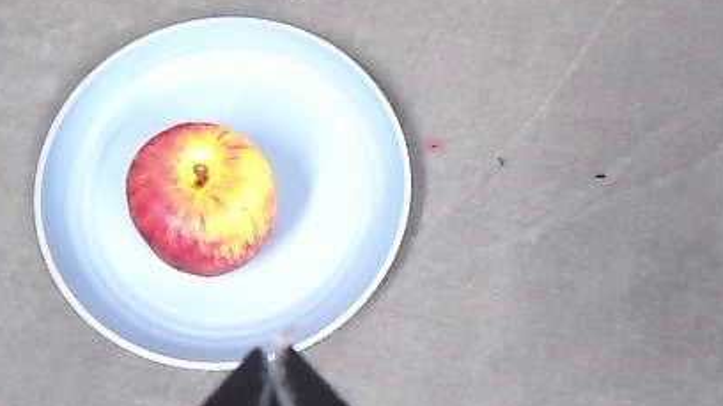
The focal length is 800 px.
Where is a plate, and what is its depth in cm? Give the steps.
Position in the image: (272, 82)
Opposite edges: (40, 239), (405, 143)
Size in pixels = √((405 − 40)² + (239 − 143)²) = 377 px
True size ≈ 19.8 cm
Depth = focal length × true size ÷ size in pixels = 800 × 19.8 ÷ 377 = 42.0 cm
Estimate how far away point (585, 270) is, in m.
0.42
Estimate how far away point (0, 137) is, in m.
0.46
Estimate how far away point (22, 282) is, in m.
0.43
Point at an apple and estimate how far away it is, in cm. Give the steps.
Position in the image: (201, 181)
Opposite edges: (168, 128), (237, 266)
Size in pixels = √((237 − 168)² + (266 − 128)²) = 154 px
True size ≈ 7.4 cm
Depth = focal length × true size ÷ size in pixels = 800 × 7.4 ÷ 154 = 38.4 cm
